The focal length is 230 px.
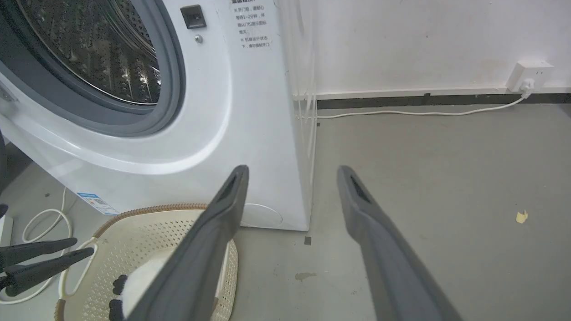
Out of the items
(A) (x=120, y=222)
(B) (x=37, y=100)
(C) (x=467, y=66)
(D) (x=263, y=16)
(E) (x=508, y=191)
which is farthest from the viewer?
(C) (x=467, y=66)

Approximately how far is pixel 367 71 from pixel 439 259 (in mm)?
597

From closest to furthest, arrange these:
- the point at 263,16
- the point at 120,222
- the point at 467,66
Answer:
the point at 263,16
the point at 120,222
the point at 467,66

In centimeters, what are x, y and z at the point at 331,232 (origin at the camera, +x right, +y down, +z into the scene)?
(12.0, 18.7, 56.5)

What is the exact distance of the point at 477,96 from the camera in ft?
2.47

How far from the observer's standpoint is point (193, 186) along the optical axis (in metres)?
0.46

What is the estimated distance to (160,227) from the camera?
1.689ft

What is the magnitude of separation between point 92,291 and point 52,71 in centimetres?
43.6

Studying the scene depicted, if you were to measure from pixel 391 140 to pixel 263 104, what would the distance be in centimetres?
59.0

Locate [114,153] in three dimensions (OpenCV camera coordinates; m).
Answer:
(-0.348, -0.015, 0.454)

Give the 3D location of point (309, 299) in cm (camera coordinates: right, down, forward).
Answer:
(5.3, 30.2, 46.2)

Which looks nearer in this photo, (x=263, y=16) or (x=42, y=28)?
(x=263, y=16)

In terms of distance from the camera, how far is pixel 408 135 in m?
0.75

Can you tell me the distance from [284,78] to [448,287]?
0.53m

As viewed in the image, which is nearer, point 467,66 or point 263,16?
point 263,16

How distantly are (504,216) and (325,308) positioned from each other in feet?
1.64

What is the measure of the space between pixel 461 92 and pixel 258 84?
795 millimetres

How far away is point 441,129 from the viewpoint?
0.75m

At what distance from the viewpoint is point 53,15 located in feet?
1.25

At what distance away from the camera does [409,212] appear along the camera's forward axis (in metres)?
0.57

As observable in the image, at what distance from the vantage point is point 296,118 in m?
0.33

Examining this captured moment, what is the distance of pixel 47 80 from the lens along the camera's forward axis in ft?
1.31

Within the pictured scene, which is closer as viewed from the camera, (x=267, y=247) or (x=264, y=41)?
(x=264, y=41)
